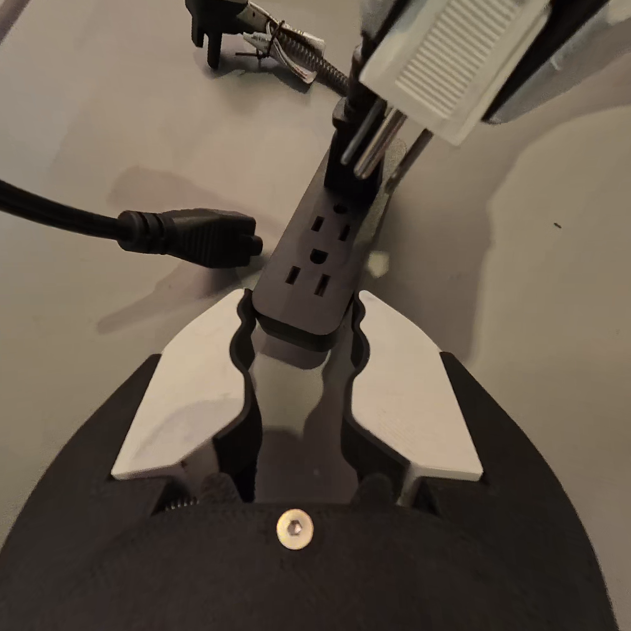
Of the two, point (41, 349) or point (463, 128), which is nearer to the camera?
point (463, 128)

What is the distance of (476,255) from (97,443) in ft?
0.614

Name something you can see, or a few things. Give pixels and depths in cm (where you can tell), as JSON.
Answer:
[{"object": "white plug", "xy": [439, 53], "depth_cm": 5.8}, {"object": "loose black connector", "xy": [195, 240], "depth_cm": 14.1}, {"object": "black plug", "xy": [353, 167]}, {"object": "black power strip", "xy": [313, 264], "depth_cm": 13.2}]

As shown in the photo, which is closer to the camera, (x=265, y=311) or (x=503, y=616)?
(x=503, y=616)

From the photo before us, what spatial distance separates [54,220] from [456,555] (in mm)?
132

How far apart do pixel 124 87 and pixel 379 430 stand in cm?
28.6

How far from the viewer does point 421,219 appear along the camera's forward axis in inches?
7.24

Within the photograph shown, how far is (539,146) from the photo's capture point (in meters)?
0.193

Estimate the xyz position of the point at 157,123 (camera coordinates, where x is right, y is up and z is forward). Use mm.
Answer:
(-110, 132, 209)

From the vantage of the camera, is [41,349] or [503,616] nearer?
[503,616]

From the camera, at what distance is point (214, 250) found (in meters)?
0.149

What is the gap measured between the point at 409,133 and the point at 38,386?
0.265 meters

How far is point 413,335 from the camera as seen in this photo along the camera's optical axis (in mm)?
100

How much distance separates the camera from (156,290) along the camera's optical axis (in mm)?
179

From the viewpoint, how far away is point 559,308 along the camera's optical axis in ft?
0.550

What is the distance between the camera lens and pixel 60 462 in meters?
0.062

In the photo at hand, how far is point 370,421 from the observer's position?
0.238 feet

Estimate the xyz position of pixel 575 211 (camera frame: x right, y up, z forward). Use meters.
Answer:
(0.147, 0.059, 0.181)
